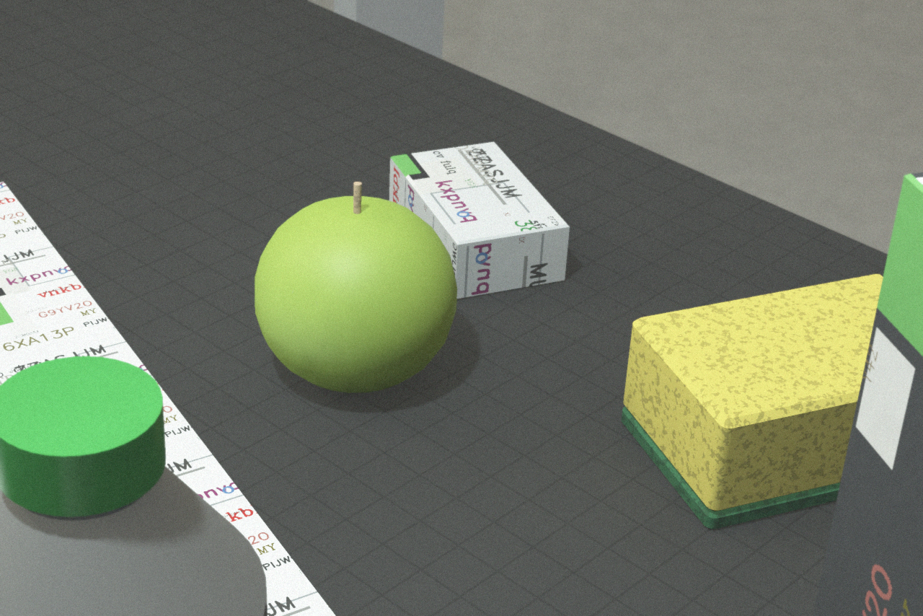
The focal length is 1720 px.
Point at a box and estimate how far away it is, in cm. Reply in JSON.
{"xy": [483, 217], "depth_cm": 61.3}
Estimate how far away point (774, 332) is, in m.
0.528
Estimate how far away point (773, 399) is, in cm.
49.7
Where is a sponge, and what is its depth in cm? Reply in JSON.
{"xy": [752, 397], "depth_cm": 49.8}
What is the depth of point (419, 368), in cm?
54.7
